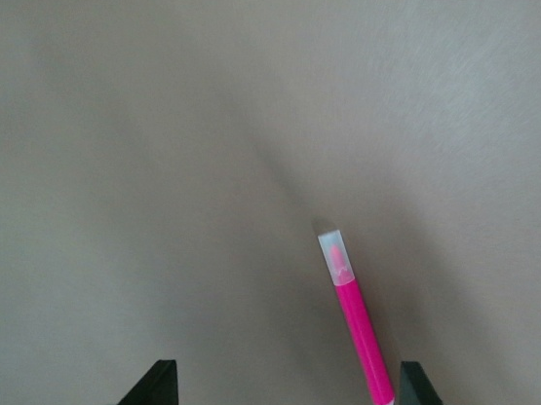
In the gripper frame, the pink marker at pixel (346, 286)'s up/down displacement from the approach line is 13 millimeters up.
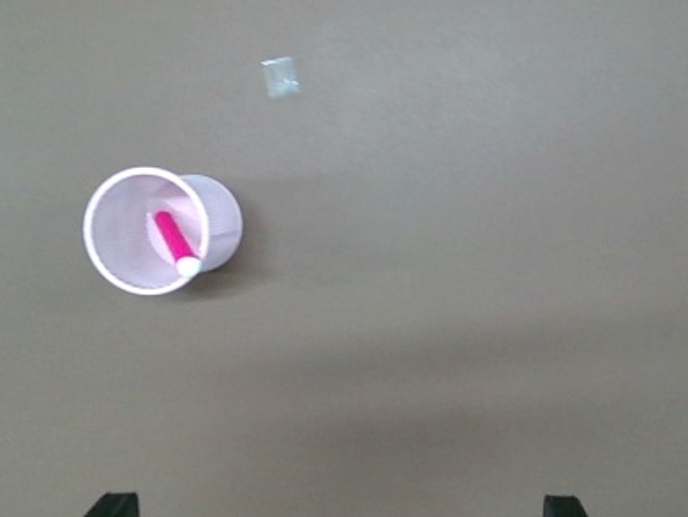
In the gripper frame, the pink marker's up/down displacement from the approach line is 28 millimeters up.
